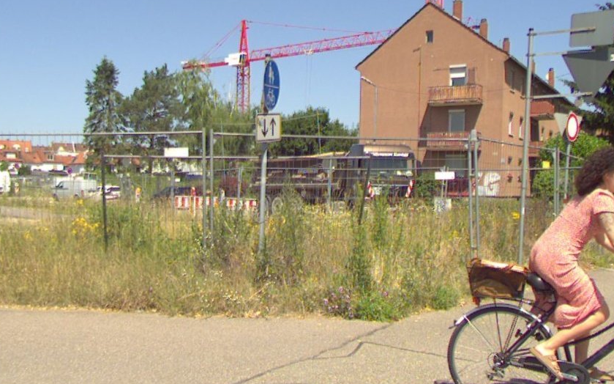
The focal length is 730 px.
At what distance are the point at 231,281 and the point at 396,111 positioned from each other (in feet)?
140

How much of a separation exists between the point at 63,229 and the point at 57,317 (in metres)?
3.33

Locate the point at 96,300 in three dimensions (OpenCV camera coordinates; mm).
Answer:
(-2308, 1150, 7738)

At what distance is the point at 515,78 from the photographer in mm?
47825

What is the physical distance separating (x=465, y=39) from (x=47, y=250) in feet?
140

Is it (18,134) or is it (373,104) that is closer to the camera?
(18,134)

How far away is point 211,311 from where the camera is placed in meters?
7.66

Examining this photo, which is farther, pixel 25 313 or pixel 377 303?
pixel 377 303

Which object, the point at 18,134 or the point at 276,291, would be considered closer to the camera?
the point at 276,291

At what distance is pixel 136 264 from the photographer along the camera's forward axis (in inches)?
327

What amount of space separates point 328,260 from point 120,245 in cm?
251

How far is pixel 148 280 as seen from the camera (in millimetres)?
7949

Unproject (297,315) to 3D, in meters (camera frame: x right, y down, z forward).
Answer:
(-0.11, 1.25, 7.70)

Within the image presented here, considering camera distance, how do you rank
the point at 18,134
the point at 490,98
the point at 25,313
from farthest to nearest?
1. the point at 490,98
2. the point at 18,134
3. the point at 25,313

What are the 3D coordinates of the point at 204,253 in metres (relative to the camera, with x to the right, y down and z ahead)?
(-1.23, 0.70, 8.57)

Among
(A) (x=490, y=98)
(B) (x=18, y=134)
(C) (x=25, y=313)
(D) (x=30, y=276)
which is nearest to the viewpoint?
(C) (x=25, y=313)

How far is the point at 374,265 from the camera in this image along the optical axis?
8322 millimetres

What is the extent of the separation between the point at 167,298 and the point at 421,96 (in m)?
42.7

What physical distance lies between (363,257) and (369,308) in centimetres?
104

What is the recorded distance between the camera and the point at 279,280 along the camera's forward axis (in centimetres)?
823

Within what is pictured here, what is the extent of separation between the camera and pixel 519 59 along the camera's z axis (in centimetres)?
4911

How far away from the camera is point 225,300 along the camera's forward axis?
7.63 m

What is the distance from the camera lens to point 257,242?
9560 mm
